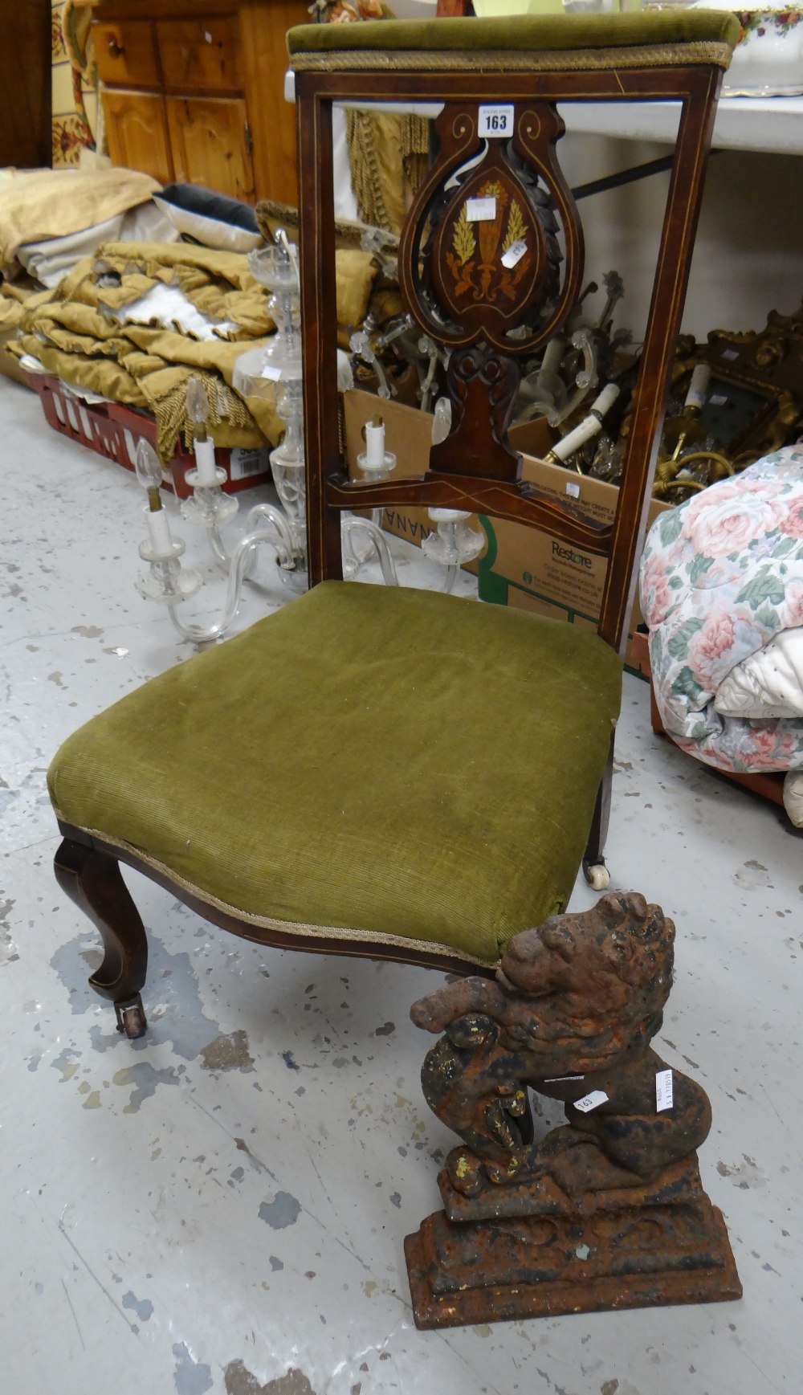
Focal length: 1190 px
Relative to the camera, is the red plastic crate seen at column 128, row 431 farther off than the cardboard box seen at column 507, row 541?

Yep.

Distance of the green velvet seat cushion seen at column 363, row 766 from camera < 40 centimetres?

Nope.

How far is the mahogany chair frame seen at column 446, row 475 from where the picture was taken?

Approximately 110.0 centimetres.

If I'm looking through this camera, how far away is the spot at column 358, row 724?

Approximately 96.1 centimetres.

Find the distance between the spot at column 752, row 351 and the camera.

Approximately 174.4 centimetres.

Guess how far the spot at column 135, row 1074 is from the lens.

Approximately 112.0 centimetres.

